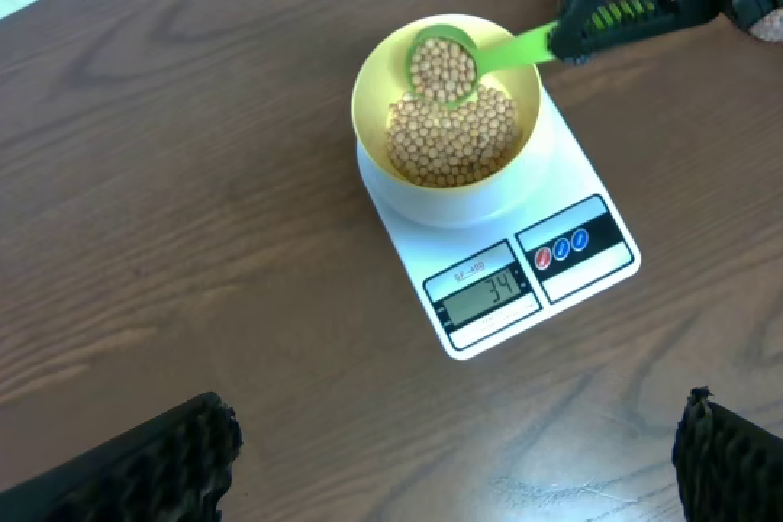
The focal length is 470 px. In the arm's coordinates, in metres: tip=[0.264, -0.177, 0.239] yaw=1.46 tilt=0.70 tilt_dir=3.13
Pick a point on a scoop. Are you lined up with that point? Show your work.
Scoop: at (522, 50)
Spot straight below the gripper: (485, 390)
Offset right in the picture ≈ 0.024 m
Offset up in the picture ≈ 0.186 m
Picture right, in the arm's axes = (cos(yaw), sin(yaw)) = (cos(1.46), sin(1.46)) = (0.111, 0.994)
Picture up, in the arm's axes = (-sin(yaw), cos(yaw)) = (-0.994, 0.111)
Move = offset right × picture right + offset up × picture up = 0.024 × (0.111, 0.994) + 0.186 × (-0.994, 0.111) = (-0.182, 0.045) m
Goal = tip + move = (0.264, -0.177) + (-0.182, 0.045) = (0.082, -0.132) m
Distance to move = √((-0.182)² + 0.045²) = 0.187 m
Lined up (within 0.02 m)? 0.187 ≥ 0.02, so no
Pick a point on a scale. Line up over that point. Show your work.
Scale: at (503, 270)
Spot straight below the gripper: (485, 390)
Offset right in the picture ≈ 0.013 m
Offset up in the picture ≈ 0.082 m
Picture right, in the arm's axes = (cos(yaw), sin(yaw)) = (cos(1.46), sin(1.46)) = (0.111, 0.994)
Picture up, in the arm's axes = (-sin(yaw), cos(yaw)) = (-0.994, 0.111)
Move = offset right × picture right + offset up × picture up = 0.013 × (0.111, 0.994) + 0.082 × (-0.994, 0.111) = (-0.080, 0.022) m
Goal = tip + move = (0.264, -0.177) + (-0.080, 0.022) = (0.184, -0.155) m
Distance to move = √((-0.080)² + 0.022²) = 0.083 m
Already lined up (within 0.02 m)? 0.083 ≥ 0.02, so no
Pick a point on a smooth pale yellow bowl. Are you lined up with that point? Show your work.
Smooth pale yellow bowl: at (380, 86)
Spot straight below the gripper: (485, 390)
Offset right in the picture ≈ -0.069 m
Offset up in the picture ≈ 0.199 m
Picture right, in the arm's axes = (cos(yaw), sin(yaw)) = (cos(1.46), sin(1.46)) = (0.111, 0.994)
Picture up, in the arm's axes = (-sin(yaw), cos(yaw)) = (-0.994, 0.111)
Move = offset right × picture right + offset up × picture up = -0.069 × (0.111, 0.994) + 0.199 × (-0.994, 0.111) = (-0.205, -0.046) m
Goal = tip + move = (0.264, -0.177) + (-0.205, -0.046) = (0.059, -0.223) m
Distance to move = √((-0.205)² + (-0.046)²) = 0.210 m
Lined up (within 0.02 m)? 0.210 ≥ 0.02, so no
